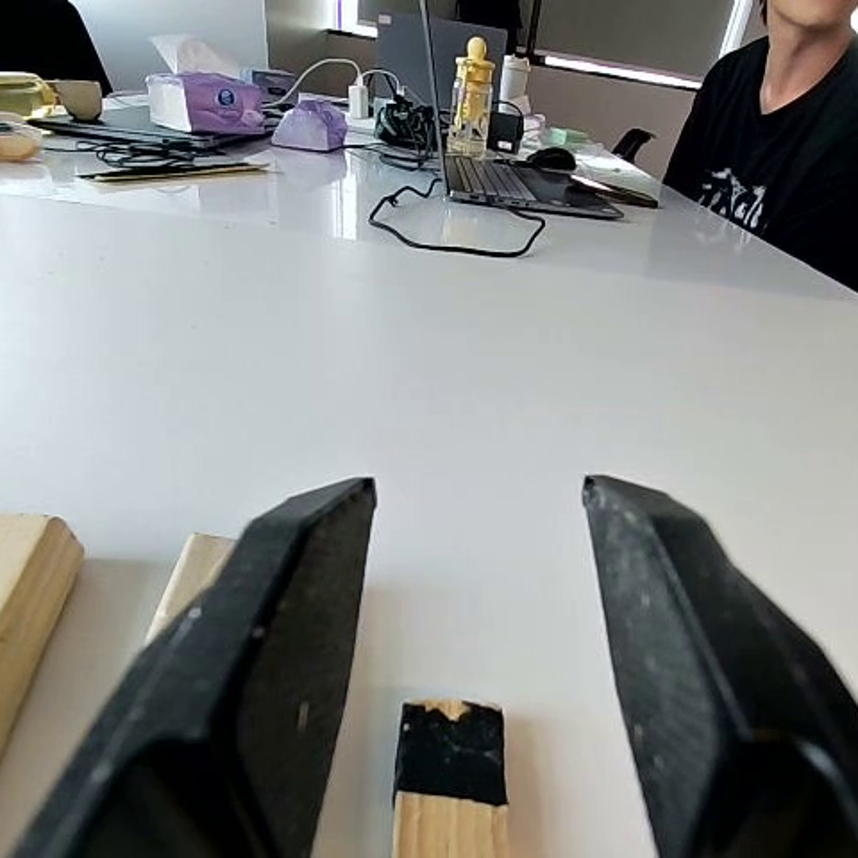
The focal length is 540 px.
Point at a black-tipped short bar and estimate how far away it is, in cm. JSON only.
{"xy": [449, 789], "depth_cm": 10.8}
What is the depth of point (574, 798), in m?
0.122
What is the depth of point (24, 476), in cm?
17.6
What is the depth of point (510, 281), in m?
0.414
